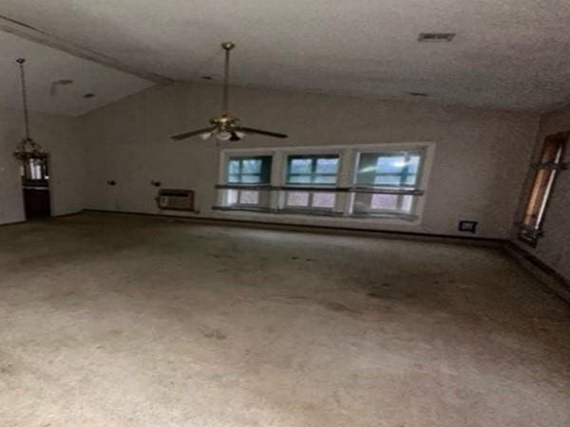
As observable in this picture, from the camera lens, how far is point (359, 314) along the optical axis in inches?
103

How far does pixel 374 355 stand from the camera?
2046mm

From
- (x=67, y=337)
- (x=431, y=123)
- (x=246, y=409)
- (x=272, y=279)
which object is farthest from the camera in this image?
(x=431, y=123)

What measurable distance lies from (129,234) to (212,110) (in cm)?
282

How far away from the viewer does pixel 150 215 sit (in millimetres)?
6803

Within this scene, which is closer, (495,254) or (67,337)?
(67,337)

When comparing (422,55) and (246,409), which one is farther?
(422,55)

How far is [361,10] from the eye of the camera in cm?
197

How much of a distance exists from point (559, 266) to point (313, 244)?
9.73 ft

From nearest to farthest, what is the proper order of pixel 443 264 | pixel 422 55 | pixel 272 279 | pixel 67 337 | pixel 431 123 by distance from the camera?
pixel 67 337 → pixel 422 55 → pixel 272 279 → pixel 443 264 → pixel 431 123

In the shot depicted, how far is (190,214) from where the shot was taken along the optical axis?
6.55 metres

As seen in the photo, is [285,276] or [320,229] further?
[320,229]

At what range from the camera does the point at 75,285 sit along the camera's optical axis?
9.70ft

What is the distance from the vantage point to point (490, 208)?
4886 mm

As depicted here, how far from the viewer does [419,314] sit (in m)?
2.65

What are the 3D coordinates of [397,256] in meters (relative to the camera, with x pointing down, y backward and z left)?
(0.61, -4.37, -1.59)

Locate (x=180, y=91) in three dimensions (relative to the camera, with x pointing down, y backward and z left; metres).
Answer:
(-2.45, -6.18, 2.09)

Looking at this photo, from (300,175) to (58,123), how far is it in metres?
5.34

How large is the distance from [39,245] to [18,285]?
1.79 meters

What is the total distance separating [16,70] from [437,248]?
265 inches

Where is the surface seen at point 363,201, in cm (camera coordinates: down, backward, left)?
(-22, -568, -144)

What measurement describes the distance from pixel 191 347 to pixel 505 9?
273 centimetres

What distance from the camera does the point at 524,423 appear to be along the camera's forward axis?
153cm
